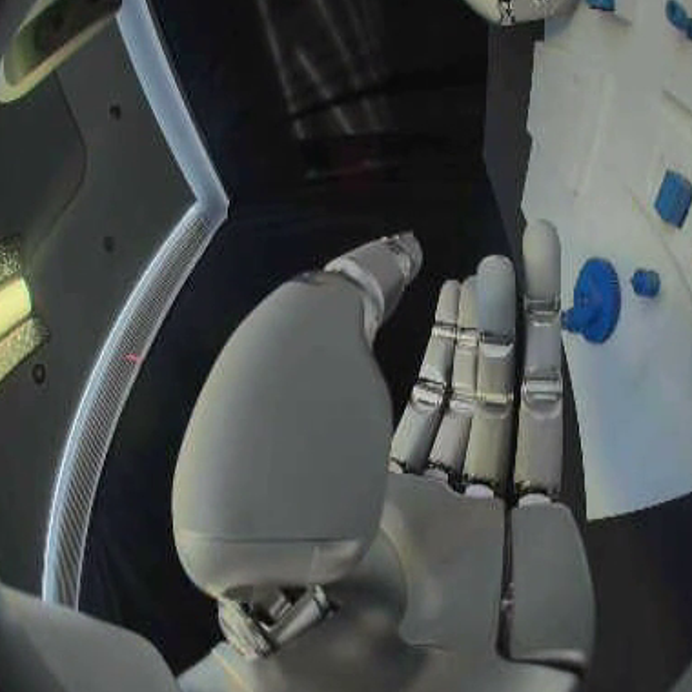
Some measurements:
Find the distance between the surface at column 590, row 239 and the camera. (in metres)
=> 0.146 m
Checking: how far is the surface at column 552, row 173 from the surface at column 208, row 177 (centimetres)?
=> 178.0 cm
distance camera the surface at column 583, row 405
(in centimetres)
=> 16.6 cm
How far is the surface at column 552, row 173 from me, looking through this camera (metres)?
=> 0.197 m
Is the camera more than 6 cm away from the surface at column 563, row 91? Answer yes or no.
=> Yes
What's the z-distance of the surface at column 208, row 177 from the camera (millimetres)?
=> 1351 mm
